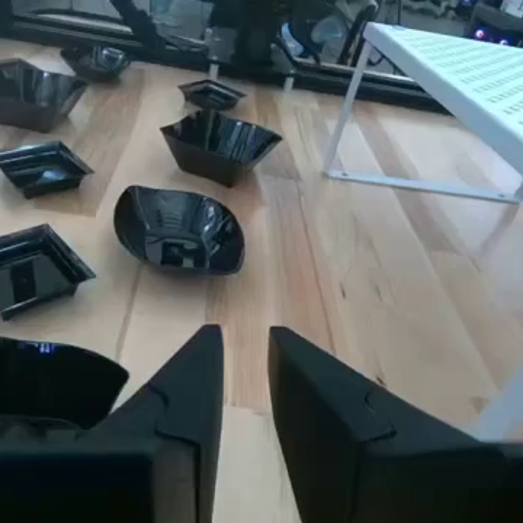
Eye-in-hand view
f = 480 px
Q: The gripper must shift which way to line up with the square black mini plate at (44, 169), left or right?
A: left
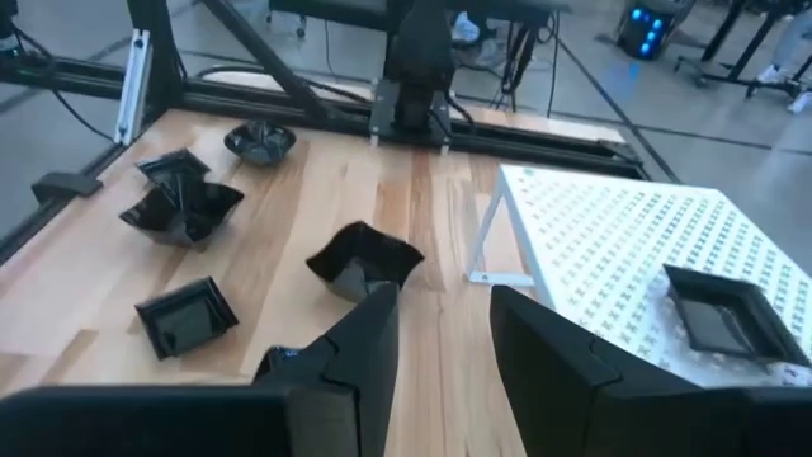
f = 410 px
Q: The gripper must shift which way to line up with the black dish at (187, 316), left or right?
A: left
